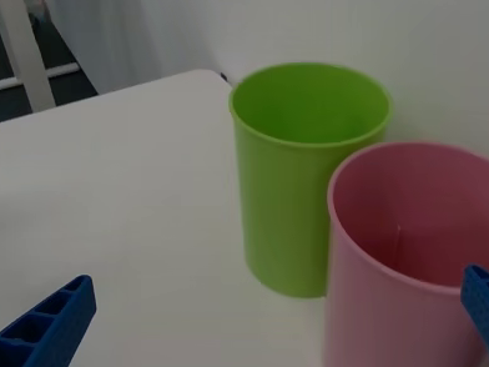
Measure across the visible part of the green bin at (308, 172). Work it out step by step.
Actual size ≈ 25.5 cm
Edges: (249, 267), (325, 64)
Size in the image = √((325 − 249)² + (267 − 64)²) = 217 px
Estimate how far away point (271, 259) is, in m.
0.541
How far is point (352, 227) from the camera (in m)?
0.457
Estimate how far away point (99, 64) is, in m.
2.190
